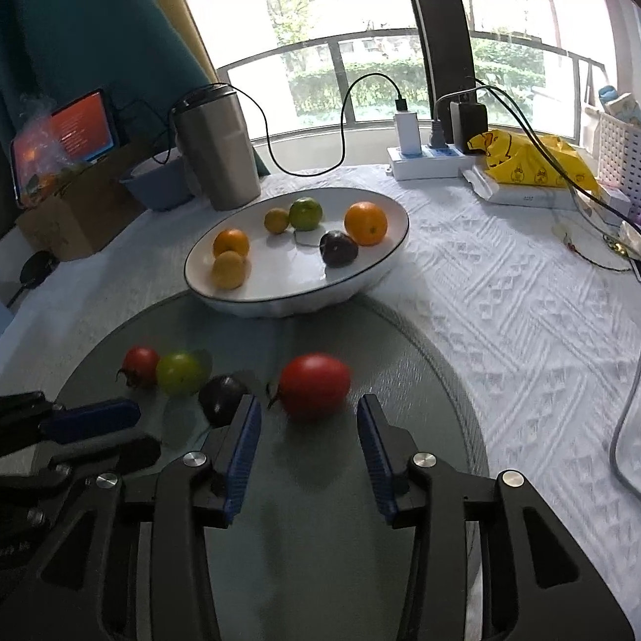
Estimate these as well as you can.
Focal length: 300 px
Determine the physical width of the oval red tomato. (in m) Approx. 0.032 meters.
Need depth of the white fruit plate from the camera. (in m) Approx. 0.176 meters.
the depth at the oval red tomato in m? Approx. 0.131 meters.
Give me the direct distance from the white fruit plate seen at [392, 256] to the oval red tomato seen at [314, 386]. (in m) Approx. 0.094 meters.
